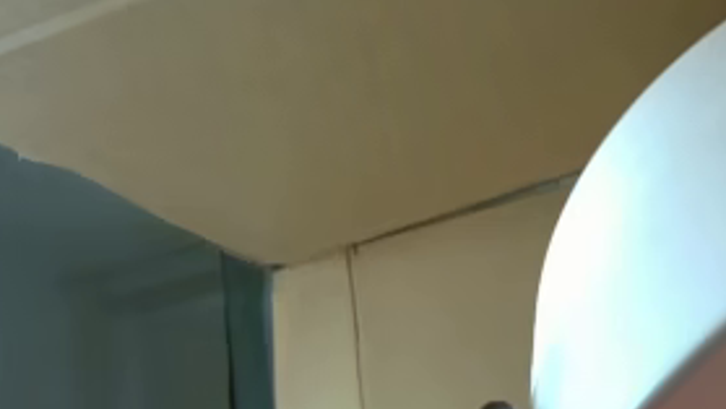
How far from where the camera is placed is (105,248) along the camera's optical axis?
3143 millimetres

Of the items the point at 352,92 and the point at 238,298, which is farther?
the point at 238,298

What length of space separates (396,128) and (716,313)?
0.907m

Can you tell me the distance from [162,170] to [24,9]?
283 mm

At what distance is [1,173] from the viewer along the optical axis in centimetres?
272.2

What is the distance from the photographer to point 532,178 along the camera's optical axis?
117.3 cm

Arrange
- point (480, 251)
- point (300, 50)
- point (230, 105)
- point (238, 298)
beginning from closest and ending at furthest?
point (300, 50)
point (230, 105)
point (480, 251)
point (238, 298)

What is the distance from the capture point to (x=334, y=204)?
1.105m

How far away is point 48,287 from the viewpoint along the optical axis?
9.617 ft

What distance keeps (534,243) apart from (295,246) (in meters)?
0.344

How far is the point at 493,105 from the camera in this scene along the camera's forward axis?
0.961m

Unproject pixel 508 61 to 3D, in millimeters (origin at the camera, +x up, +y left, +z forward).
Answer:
(152, -156, 879)

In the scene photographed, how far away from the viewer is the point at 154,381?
10.376 ft

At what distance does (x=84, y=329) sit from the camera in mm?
3066

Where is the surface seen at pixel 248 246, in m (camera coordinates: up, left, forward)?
(-0.052, 0.141, 1.164)

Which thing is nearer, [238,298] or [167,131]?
[167,131]

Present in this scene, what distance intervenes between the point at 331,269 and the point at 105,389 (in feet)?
6.568

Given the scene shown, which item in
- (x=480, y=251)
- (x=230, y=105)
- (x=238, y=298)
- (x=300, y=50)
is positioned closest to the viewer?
(x=300, y=50)

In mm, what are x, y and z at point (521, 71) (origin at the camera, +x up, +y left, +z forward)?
(144, -174, 900)

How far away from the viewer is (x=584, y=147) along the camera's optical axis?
43.58 inches

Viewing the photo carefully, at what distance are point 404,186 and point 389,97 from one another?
0.733 ft

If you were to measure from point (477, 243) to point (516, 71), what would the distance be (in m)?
0.420
